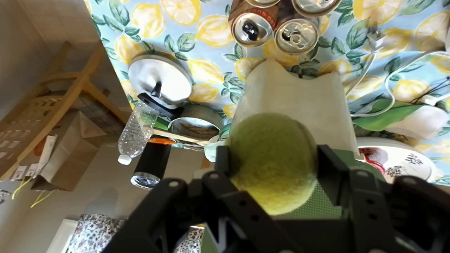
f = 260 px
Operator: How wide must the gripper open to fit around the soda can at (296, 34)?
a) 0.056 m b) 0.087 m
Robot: a
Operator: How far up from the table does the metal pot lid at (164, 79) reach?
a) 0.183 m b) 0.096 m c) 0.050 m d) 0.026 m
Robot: c
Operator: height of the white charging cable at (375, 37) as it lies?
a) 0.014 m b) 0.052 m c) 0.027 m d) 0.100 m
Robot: c
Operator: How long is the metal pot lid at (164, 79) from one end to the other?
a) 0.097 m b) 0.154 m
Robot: b
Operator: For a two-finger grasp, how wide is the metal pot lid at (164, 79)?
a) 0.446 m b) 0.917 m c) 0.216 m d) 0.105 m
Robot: d
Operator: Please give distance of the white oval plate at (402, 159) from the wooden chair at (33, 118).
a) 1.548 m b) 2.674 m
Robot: a
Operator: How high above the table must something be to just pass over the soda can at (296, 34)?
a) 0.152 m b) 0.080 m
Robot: a
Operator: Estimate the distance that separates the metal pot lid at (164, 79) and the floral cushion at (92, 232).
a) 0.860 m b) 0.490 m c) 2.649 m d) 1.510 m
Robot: d
